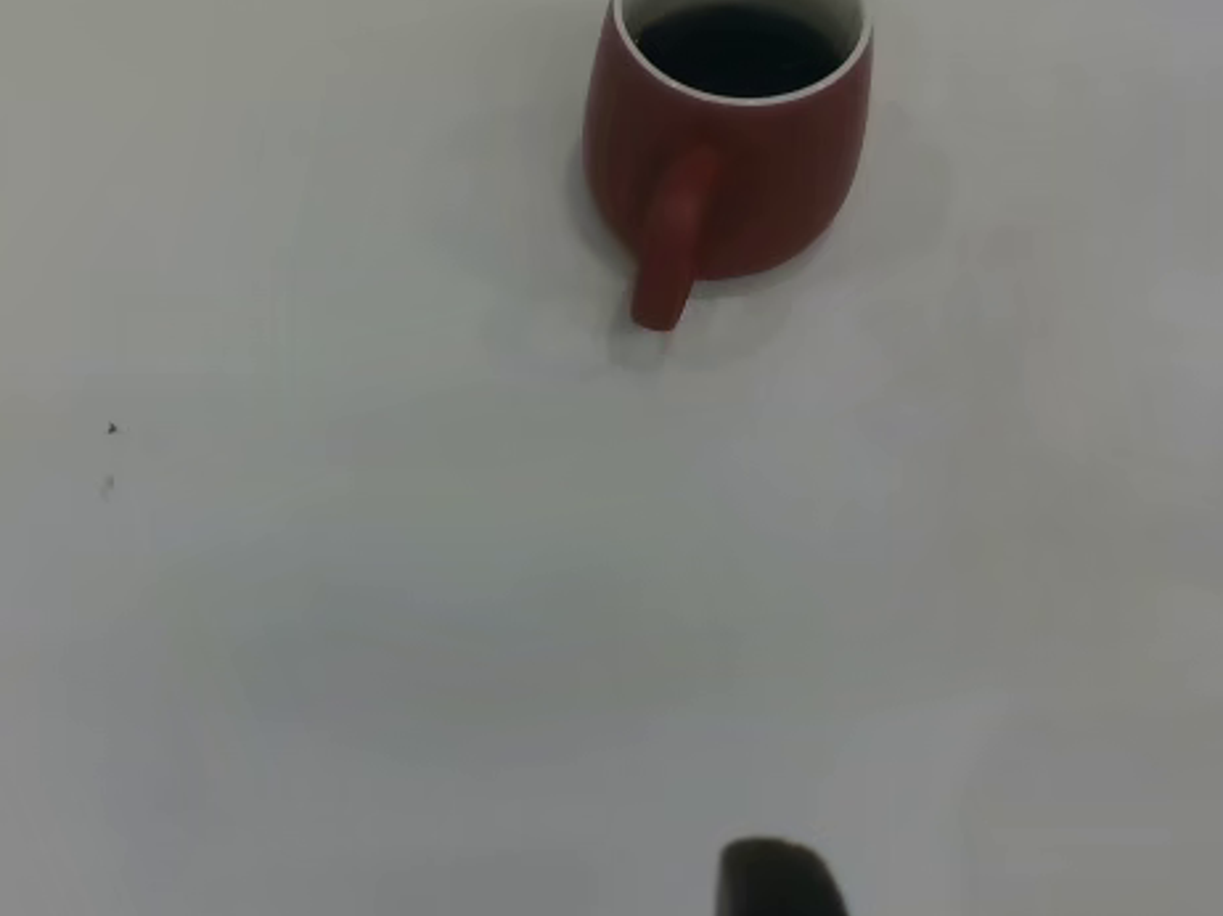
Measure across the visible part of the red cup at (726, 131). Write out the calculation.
Physical size: about 9.4 cm
Edges: (583, 131), (864, 131)
Size in pixels = 864 - 583 = 281 px
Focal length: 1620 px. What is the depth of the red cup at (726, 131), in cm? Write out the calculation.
Depth = focal length * physical size / size in pixels = 1620 * 9.4 / 281 = 54.2 cm
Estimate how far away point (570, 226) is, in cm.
58.0
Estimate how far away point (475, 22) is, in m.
0.624
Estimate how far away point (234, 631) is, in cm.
51.6
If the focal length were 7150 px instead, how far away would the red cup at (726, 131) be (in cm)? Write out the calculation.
Depth = focal length * physical size / size in pixels = 7150 * 9.4 / 281 = 239.2 cm
